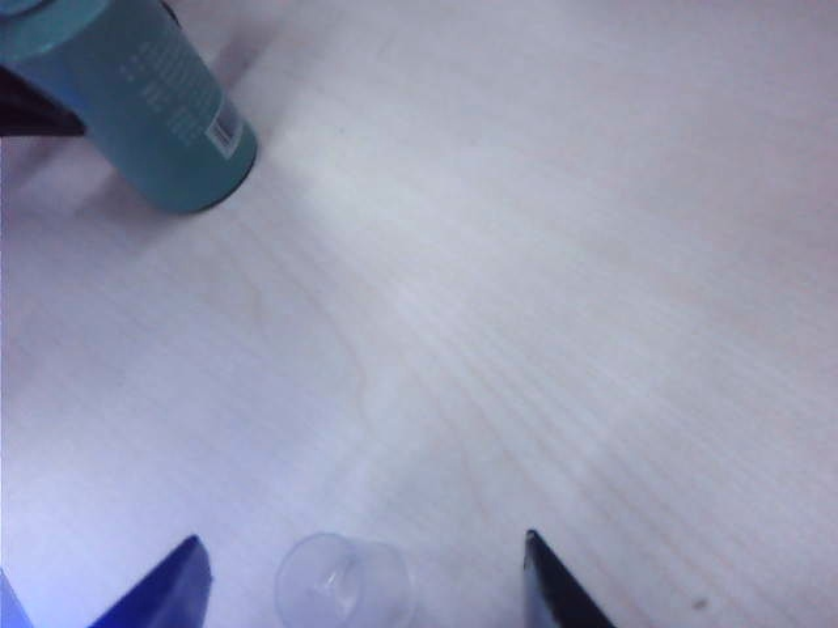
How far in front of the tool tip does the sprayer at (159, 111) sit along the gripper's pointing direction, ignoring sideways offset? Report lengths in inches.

4.6

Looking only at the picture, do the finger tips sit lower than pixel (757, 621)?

no

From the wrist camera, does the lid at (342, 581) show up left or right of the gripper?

left

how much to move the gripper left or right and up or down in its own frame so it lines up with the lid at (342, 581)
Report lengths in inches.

left: 0.5, then down: 1.9

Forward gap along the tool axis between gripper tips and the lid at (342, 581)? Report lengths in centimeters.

2.5

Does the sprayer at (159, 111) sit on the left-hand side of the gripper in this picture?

yes

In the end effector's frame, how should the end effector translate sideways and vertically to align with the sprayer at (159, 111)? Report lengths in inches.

left: 2.9, then up: 1.6

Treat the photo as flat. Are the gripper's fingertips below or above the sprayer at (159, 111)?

below

